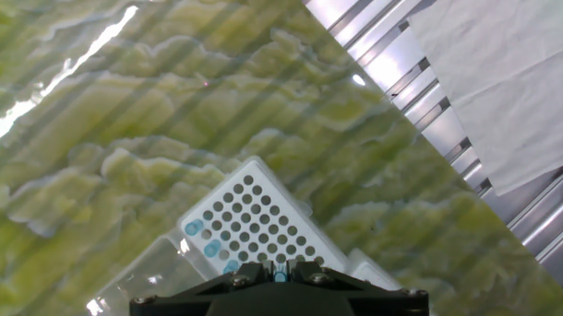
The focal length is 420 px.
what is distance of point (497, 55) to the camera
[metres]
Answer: I'd say 0.384 m.
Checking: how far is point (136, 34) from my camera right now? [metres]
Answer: I'd say 0.389 m.
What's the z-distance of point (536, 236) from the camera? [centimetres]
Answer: Depth: 38.5 cm.
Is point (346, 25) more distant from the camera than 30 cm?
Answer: Yes
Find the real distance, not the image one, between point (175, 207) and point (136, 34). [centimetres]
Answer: Best guess: 16.5 cm.
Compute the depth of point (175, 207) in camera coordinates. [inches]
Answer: The camera is 15.2 in from point (175, 207).
